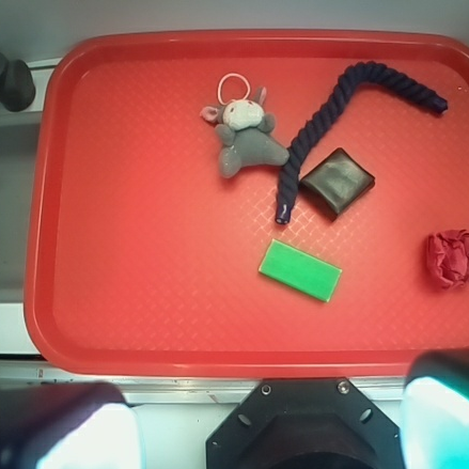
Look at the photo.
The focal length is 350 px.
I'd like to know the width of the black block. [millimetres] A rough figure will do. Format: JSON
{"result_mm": 41}

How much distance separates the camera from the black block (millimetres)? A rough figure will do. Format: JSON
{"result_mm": 286}

